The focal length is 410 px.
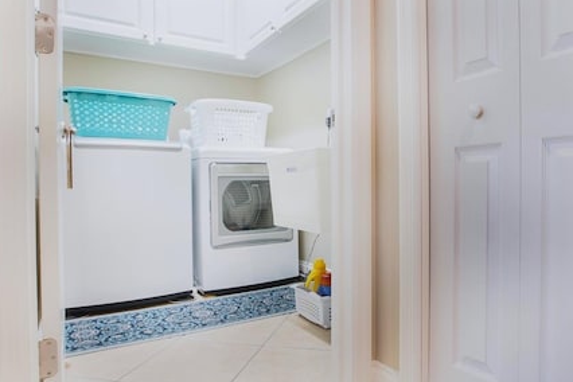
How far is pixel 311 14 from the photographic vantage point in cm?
209

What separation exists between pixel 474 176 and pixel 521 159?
0.43 feet

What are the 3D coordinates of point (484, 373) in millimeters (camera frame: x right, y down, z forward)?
(483, 442, 940)

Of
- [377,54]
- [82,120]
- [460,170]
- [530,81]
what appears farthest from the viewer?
[82,120]

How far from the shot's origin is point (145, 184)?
224 centimetres

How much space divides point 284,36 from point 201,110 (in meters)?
0.66

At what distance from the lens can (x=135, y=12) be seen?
251cm

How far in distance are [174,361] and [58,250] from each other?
2.67 ft

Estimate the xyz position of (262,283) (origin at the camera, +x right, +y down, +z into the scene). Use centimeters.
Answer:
(-13, 56, 251)

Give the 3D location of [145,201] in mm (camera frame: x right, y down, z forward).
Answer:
(-718, 51, 2232)

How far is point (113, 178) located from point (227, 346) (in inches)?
41.3

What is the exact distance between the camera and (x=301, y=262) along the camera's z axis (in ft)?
8.96

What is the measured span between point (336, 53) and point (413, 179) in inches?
18.4

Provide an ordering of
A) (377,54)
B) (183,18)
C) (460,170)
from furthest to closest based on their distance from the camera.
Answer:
(183,18)
(377,54)
(460,170)

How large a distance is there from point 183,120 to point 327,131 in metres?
1.21

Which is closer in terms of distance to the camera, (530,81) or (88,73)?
(530,81)

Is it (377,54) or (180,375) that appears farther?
(180,375)

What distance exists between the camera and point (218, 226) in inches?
94.2

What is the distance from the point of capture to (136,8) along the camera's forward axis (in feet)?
8.23

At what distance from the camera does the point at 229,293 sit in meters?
2.43

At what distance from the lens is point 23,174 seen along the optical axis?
34.1 inches

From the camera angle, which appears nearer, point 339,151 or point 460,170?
point 460,170

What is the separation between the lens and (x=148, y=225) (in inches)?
88.1
